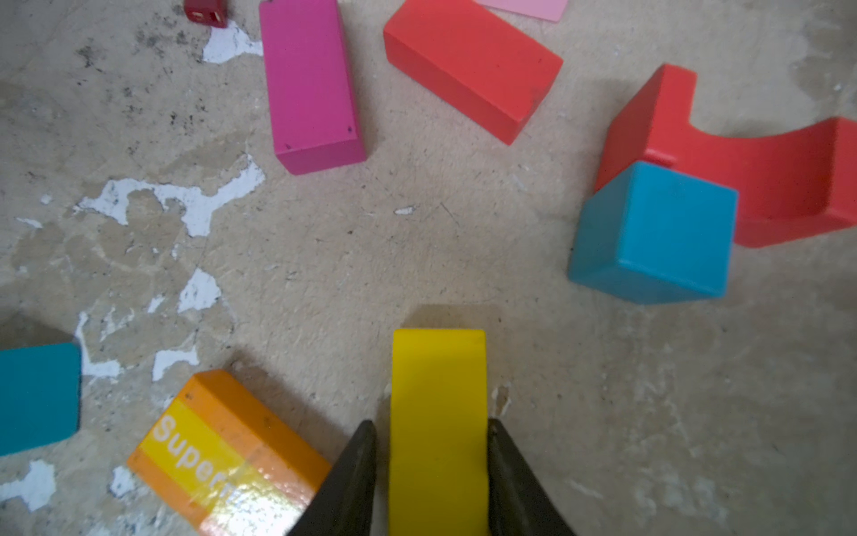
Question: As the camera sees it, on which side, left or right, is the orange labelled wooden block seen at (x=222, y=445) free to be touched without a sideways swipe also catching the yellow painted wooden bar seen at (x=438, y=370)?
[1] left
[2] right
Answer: [1]

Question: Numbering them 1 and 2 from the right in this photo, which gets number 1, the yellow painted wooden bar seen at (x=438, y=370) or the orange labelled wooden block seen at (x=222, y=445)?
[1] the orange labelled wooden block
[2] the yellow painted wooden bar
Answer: [2]

